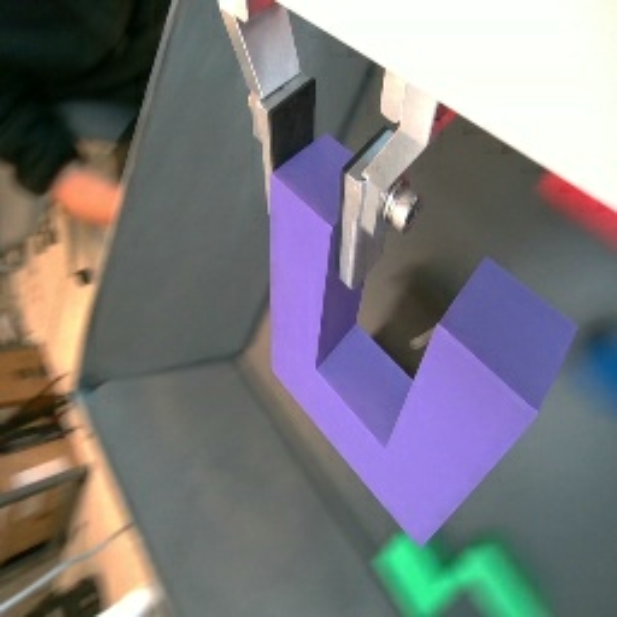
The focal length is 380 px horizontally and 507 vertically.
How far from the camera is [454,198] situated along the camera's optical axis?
38.4 centimetres

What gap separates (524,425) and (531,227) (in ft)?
1.00

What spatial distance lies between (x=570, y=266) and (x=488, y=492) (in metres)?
0.18

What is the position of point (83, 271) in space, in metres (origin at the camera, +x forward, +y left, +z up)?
(2.360, 1.381, 0.175)

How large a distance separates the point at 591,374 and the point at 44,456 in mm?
2674

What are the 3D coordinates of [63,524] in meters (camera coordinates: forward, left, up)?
(2.244, 1.433, -0.978)

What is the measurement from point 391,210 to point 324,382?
0.08 m

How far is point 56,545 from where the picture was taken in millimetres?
2264

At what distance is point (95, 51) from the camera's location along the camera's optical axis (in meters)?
0.67

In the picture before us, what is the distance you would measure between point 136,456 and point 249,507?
0.535ft

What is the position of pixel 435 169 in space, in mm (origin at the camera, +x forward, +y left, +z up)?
(394, -140, 109)

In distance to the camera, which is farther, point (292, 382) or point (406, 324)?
point (406, 324)

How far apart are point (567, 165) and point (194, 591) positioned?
48.5 centimetres

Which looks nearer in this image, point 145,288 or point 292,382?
point 292,382

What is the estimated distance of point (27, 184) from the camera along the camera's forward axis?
0.67m

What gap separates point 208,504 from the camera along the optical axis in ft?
1.54

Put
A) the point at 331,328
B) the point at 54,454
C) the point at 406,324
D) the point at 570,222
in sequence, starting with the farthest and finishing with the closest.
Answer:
the point at 54,454
the point at 406,324
the point at 570,222
the point at 331,328

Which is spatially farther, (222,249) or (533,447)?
(222,249)

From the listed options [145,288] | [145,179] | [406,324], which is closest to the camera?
[406,324]

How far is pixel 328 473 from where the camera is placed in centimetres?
47.6

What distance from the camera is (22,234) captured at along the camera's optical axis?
2.25 meters

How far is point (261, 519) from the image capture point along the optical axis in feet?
1.51

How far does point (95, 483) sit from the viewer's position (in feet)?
7.19
